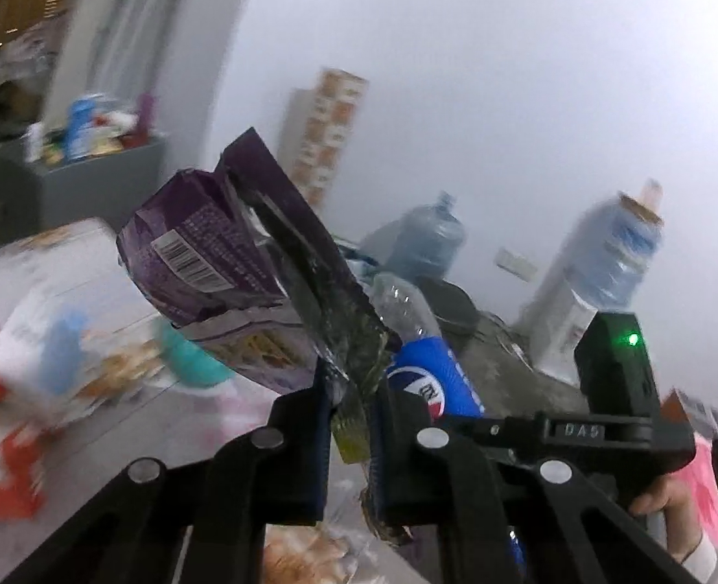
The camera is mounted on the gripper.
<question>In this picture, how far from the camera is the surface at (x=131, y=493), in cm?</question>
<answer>6.2 cm</answer>
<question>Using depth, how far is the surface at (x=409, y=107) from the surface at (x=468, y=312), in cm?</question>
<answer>89.0 cm</answer>
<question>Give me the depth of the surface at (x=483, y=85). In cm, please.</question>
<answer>142.3 cm</answer>
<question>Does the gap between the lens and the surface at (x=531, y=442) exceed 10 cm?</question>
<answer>Yes</answer>
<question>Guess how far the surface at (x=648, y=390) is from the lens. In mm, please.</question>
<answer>206 mm</answer>
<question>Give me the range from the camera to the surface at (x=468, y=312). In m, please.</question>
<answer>1.366 m</answer>
